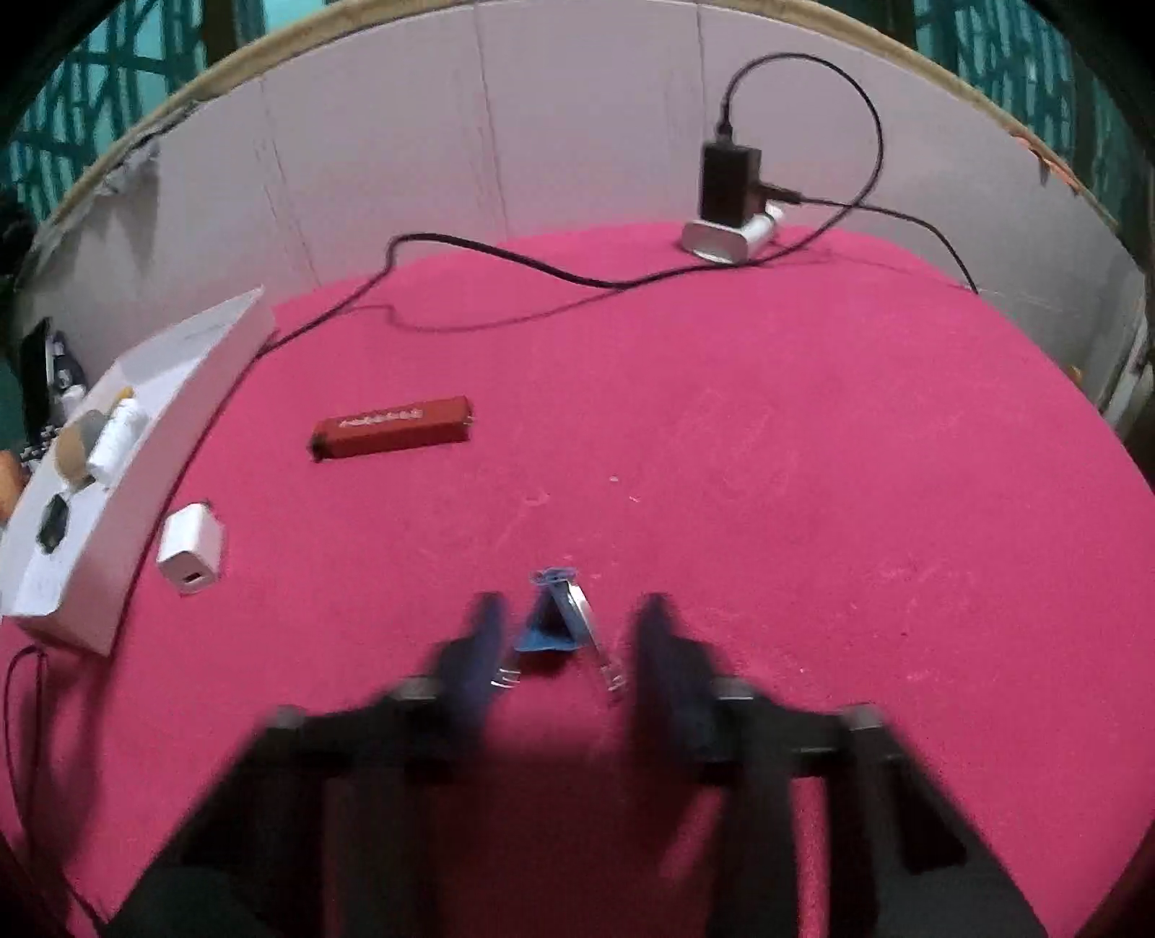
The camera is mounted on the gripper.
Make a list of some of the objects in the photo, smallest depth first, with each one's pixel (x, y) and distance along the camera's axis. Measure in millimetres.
1. blue binder clip: [560, 620]; 114 mm
2. black power adapter: [730, 196]; 263 mm

